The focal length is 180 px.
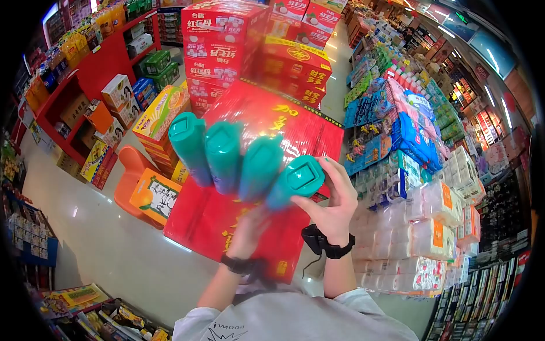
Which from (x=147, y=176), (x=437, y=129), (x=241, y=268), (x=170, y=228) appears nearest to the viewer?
(x=241, y=268)

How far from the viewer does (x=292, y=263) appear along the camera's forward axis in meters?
0.480

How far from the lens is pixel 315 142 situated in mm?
501

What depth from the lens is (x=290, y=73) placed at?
73.9cm

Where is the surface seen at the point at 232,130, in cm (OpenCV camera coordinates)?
(-10.5, -10.5, 45.4)

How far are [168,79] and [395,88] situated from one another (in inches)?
97.73

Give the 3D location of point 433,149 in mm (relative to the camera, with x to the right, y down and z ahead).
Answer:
(1393, -179, 1054)

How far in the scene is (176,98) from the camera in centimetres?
79.6

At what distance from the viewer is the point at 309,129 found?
0.517 meters

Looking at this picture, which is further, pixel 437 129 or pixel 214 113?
pixel 437 129

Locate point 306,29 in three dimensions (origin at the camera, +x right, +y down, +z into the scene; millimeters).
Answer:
(284, -1169, 1124)

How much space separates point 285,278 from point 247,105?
0.513 meters

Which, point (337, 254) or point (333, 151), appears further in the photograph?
point (333, 151)

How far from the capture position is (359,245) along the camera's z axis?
1026 millimetres

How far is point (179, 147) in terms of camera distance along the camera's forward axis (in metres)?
0.279

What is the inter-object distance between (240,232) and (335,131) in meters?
0.408

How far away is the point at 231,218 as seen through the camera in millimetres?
499

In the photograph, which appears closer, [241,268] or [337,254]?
[337,254]

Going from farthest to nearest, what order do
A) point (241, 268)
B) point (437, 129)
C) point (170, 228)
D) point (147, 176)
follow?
1. point (437, 129)
2. point (147, 176)
3. point (170, 228)
4. point (241, 268)

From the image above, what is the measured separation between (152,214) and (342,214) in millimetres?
805

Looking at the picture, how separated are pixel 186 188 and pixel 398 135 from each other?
4.689 ft

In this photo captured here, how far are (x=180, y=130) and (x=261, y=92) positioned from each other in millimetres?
344

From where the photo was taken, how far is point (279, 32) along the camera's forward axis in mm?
1011
